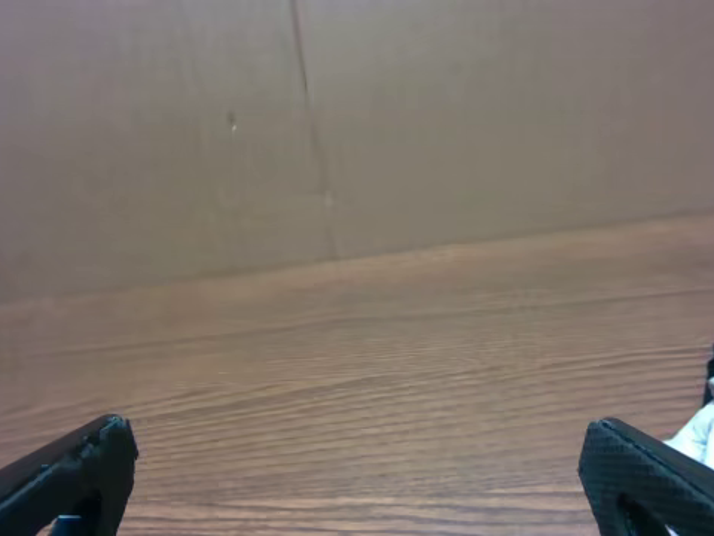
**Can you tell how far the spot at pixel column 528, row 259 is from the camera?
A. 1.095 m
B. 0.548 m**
B.

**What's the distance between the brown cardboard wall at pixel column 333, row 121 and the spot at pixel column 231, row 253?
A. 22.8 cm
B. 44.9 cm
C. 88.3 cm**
A.

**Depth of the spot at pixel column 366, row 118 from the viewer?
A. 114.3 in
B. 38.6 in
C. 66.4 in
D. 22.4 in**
D.

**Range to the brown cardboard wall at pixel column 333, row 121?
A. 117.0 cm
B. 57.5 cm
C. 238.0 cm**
B.

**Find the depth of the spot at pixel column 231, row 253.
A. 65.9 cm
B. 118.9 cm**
A.

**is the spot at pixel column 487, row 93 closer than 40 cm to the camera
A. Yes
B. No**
B.

